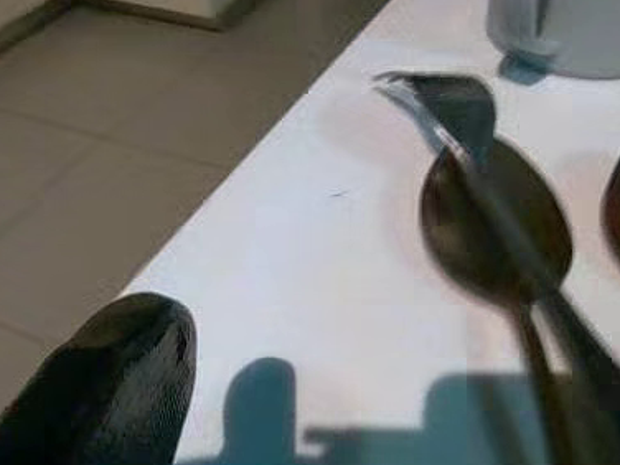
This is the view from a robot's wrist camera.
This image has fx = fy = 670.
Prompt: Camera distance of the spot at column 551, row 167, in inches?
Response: Maybe 7.9 inches.

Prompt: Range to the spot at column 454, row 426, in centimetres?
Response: Around 14.1 centimetres.

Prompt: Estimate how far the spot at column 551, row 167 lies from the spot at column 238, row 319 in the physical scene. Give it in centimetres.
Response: roughly 10.6 centimetres

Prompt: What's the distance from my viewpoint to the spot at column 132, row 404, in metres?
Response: Depth: 0.078 metres.

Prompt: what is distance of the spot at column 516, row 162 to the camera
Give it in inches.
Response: 7.7 inches.

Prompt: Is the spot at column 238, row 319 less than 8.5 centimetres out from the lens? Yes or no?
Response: No

